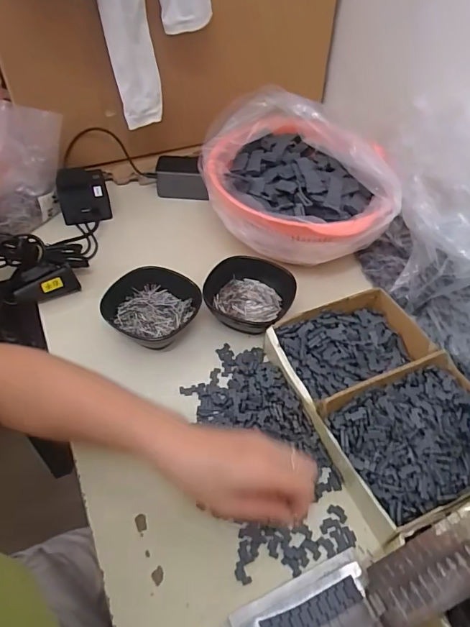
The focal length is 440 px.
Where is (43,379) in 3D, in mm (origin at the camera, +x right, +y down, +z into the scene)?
(-162, 56, 369)

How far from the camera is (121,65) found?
60.3 cm

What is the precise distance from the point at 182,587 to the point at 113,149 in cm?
61.8

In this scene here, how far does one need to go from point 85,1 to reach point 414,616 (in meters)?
0.682

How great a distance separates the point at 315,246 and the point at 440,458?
26.9 cm

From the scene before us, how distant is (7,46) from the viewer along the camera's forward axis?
1.906 feet

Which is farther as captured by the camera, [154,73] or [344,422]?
[154,73]

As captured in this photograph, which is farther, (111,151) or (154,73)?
(111,151)

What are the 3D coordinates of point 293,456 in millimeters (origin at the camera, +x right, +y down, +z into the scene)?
(46, 111, 338)

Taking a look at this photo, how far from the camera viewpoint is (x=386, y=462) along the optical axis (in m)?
0.406

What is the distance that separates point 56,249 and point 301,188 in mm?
337

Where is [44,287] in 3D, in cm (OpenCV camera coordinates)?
(-23.8, -3.2, 54.6)

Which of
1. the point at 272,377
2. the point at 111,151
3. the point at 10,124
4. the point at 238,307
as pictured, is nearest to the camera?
the point at 272,377

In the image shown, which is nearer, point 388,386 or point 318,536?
point 318,536

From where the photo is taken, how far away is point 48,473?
1114 millimetres

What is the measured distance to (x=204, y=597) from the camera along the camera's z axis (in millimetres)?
362

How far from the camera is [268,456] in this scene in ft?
1.081

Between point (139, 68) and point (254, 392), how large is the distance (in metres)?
0.473

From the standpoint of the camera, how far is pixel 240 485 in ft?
1.052

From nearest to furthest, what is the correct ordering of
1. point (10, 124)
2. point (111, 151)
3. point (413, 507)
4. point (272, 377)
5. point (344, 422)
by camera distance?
point (413, 507) < point (344, 422) < point (272, 377) < point (10, 124) < point (111, 151)

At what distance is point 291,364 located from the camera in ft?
1.590

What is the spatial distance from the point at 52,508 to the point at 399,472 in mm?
965

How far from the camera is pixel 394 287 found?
57.2 centimetres
